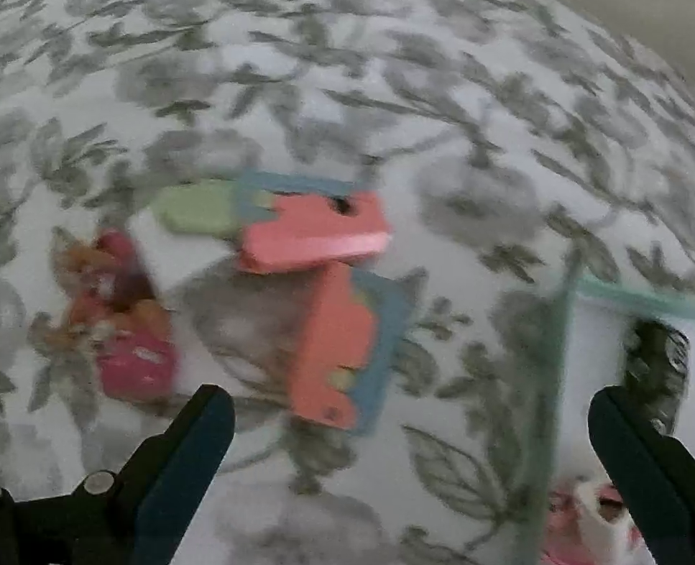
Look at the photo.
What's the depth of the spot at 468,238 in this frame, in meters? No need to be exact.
About 0.23m.
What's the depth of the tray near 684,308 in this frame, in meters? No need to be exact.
About 0.20m.
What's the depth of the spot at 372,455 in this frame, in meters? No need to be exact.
About 0.19m.
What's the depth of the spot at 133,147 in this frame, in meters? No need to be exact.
About 0.23m.
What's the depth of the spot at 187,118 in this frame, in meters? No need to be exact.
About 0.24m.
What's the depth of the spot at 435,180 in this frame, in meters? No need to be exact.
About 0.24m.
